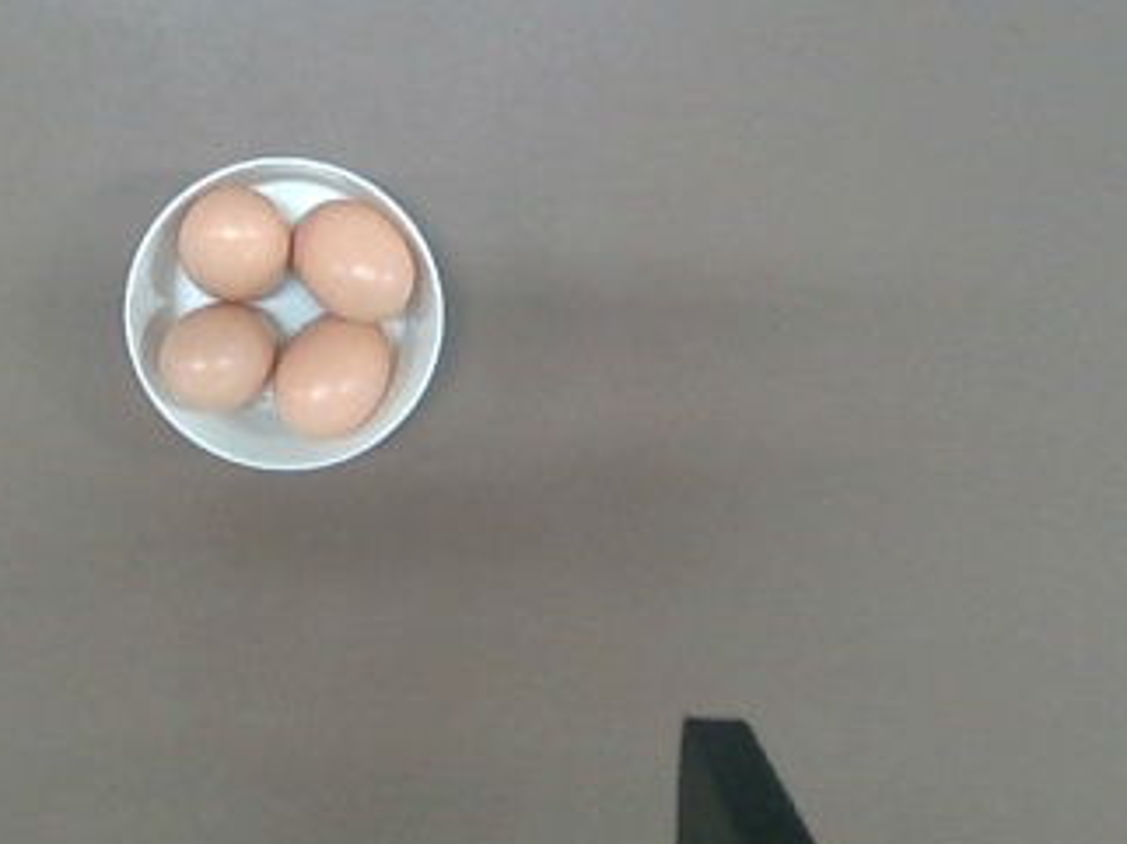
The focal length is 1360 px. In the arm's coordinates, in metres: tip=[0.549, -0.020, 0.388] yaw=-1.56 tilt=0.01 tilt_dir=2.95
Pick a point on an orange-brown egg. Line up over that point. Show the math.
Orange-brown egg: pixel (215, 358)
Spot straight below the gripper: (346, 305)
Offset right in the image ≈ -0.049 m
Offset up in the image ≈ -0.019 m
Image right, in the arm's axes = (cos(yaw), sin(yaw)) = (cos(-1.56), sin(-1.56)) = (0.011, -1.000)
Image up, in the arm's axes = (-sin(yaw), cos(yaw)) = (1.000, 0.011)
Move = offset right * image right + offset up * image up = -0.049 * (0.011, -1.000) + (-0.019) * (1.000, 0.011) = (-0.020, 0.049) m
New position = tip + move = (0.549, -0.020) + (-0.020, 0.049) = (0.529, 0.029) m
Length of the move = sqrt((-0.020)^2 + 0.049^2) = 0.053 m
Lined up already (within 0.02 m)? 0.053 >= 0.02, so no
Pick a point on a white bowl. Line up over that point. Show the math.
White bowl: pixel (246, 436)
Spot straight below the gripper: (346, 305)
Offset right in the image ≈ -0.041 m
Offset up in the image ≈ -0.055 m
Image right, in the arm's axes = (cos(yaw), sin(yaw)) = (cos(-1.56), sin(-1.56)) = (0.011, -1.000)
Image up, in the arm's axes = (-sin(yaw), cos(yaw)) = (1.000, 0.011)
Move = offset right * image right + offset up * image up = -0.041 * (0.011, -1.000) + (-0.055) * (1.000, 0.011) = (-0.055, 0.040) m
New position = tip + move = (0.549, -0.020) + (-0.055, 0.040) = (0.494, 0.020) m
Length of the move = sqrt((-0.055)^2 + 0.040^2) = 0.068 m
Lined up already (within 0.02 m)? 0.068 >= 0.02, so no
